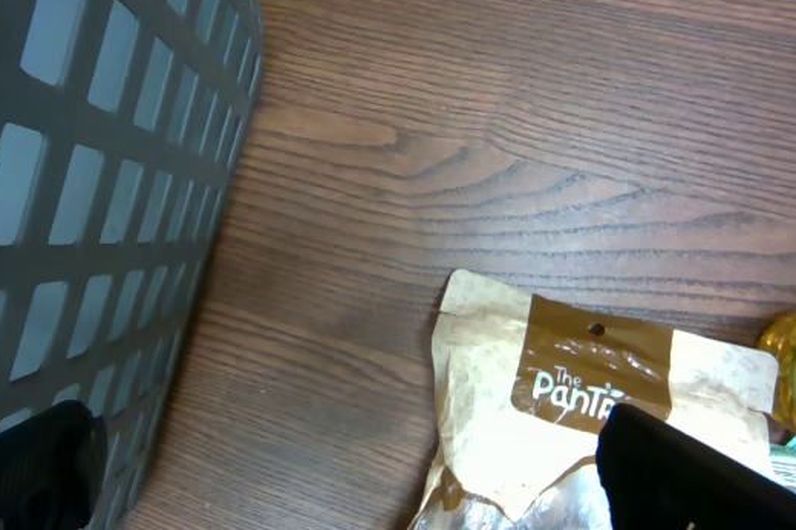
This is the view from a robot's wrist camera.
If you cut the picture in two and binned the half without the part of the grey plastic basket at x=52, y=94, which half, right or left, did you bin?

right

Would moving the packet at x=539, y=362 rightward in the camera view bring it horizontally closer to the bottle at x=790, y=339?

yes

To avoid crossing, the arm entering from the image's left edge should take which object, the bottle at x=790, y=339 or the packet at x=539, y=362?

the packet

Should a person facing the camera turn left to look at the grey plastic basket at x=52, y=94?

no

